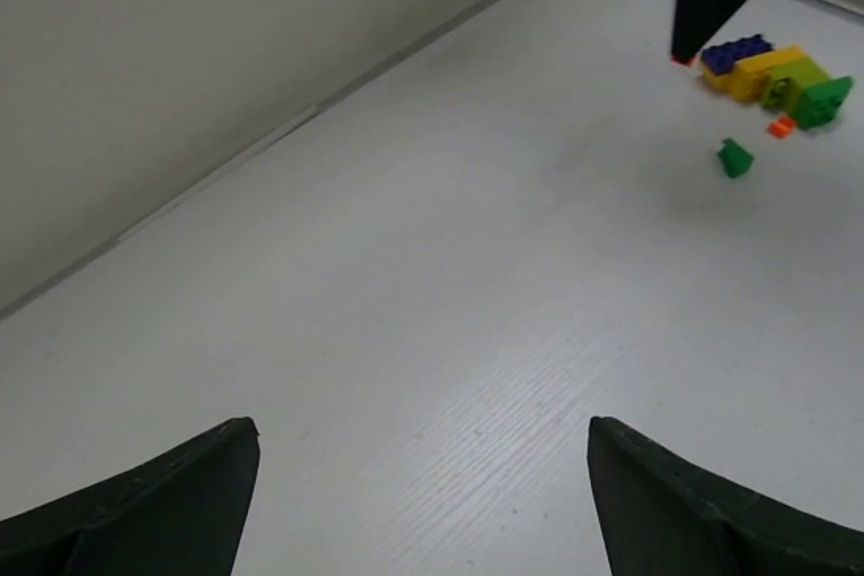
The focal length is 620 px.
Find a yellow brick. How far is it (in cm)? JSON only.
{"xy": [747, 78], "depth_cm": 56.8}
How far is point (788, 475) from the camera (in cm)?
40.4
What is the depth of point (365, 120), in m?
0.615
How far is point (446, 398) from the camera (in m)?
0.451
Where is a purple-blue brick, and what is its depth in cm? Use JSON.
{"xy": [719, 59], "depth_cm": 58.4}
